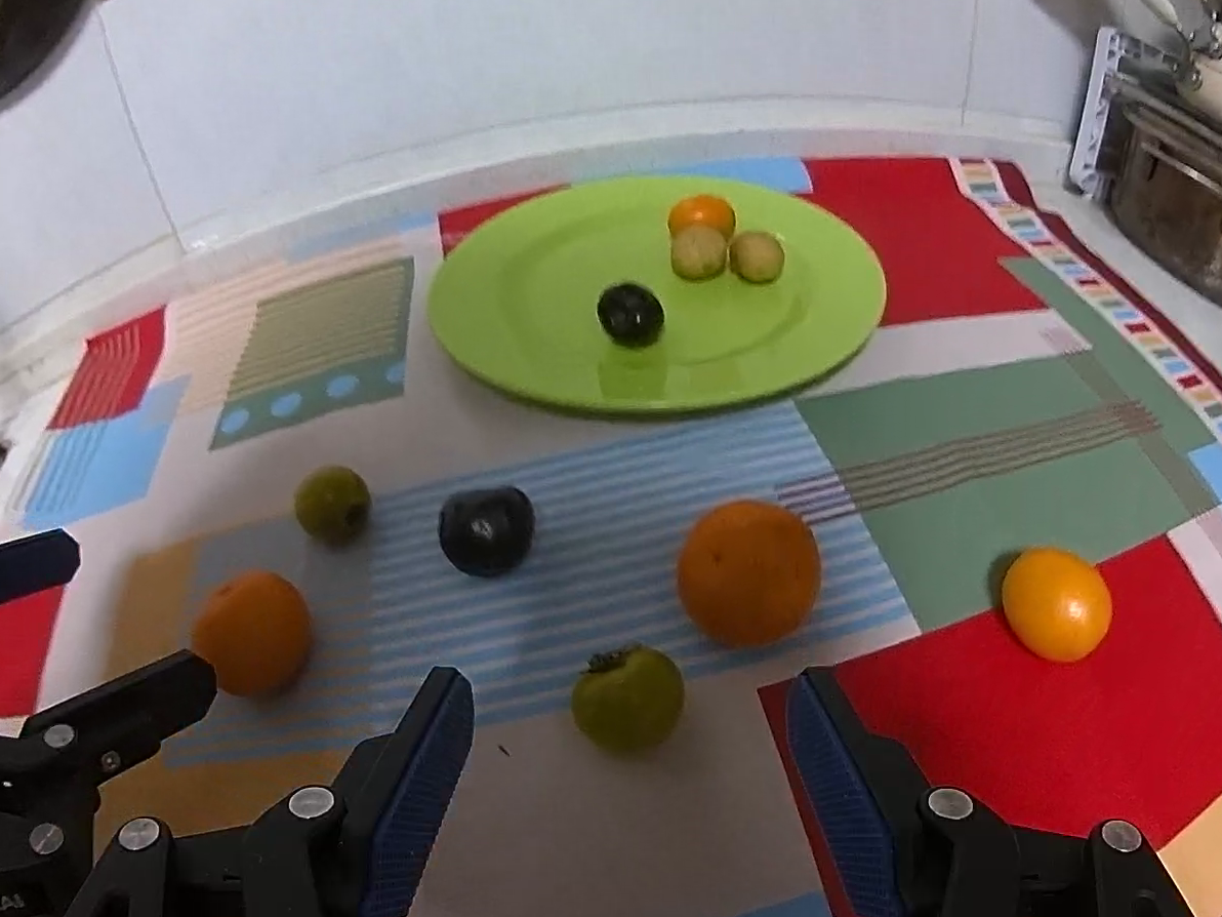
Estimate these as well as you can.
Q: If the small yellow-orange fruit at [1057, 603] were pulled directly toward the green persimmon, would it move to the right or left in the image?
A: left
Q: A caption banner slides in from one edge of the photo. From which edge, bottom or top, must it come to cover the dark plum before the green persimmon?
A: top
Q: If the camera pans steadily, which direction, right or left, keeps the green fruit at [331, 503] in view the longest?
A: left
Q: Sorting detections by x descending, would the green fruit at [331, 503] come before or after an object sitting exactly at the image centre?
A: after
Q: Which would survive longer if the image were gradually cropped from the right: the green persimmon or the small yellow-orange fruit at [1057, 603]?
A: the green persimmon
